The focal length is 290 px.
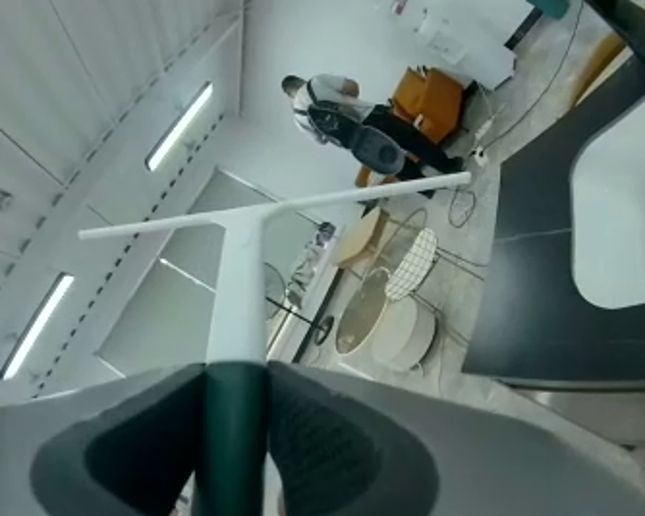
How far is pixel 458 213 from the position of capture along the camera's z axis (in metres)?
2.187

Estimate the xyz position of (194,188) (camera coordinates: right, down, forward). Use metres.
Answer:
(-1.875, -1.026, 3.915)

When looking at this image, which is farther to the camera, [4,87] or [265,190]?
[265,190]

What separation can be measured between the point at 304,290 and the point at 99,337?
9.586ft

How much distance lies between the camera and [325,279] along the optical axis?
13.623 feet

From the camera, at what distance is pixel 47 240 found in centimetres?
156.1

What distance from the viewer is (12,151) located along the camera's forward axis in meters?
1.019

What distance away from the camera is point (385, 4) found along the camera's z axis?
1956mm

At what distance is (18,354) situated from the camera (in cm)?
149.8

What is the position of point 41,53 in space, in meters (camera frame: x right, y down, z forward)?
(-1.495, -1.144, 0.868)

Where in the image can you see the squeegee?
(234, 286)

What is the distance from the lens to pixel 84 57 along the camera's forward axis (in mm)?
1177

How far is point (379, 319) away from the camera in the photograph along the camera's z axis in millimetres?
1579

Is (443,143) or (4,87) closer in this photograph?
(4,87)

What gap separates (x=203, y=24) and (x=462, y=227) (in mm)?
3030

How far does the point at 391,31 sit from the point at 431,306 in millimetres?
2481

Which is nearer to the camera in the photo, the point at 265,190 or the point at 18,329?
the point at 18,329

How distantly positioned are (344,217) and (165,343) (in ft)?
10.521
